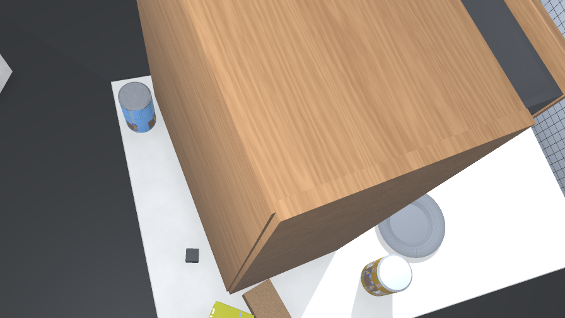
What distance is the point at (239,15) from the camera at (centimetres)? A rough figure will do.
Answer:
42 cm
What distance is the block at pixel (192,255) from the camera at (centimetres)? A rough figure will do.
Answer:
97 cm
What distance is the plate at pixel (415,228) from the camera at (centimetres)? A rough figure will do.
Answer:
109 cm
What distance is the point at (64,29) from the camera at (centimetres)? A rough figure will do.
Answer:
191 cm
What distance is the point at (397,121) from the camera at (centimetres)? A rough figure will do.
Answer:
41 cm
